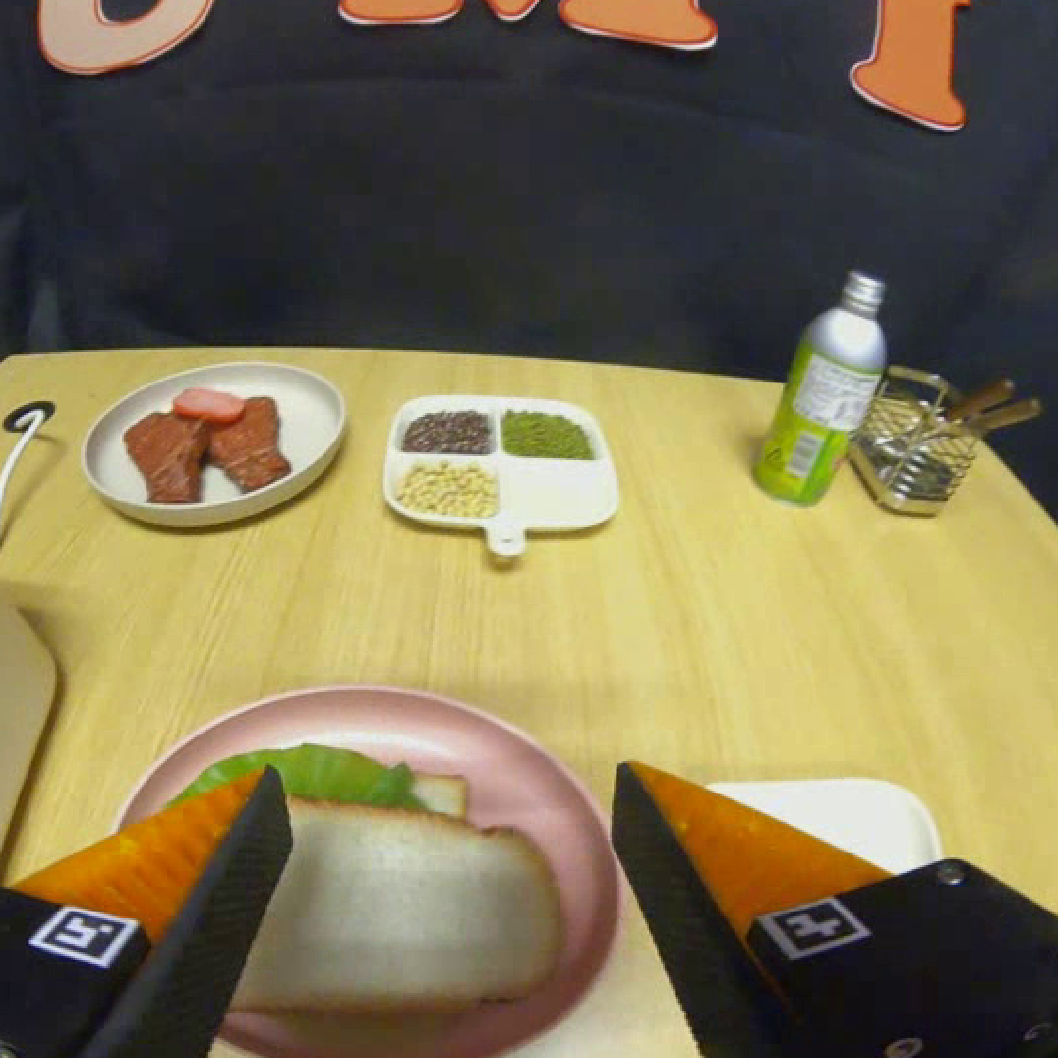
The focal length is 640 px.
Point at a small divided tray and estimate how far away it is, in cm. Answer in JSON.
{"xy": [553, 490], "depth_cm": 43.2}
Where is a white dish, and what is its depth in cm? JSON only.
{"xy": [858, 815], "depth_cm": 23.0}
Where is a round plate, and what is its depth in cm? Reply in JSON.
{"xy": [307, 398], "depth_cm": 50.7}
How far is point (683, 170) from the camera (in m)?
0.526
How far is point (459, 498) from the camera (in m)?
0.421
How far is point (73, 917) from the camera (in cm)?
6.4
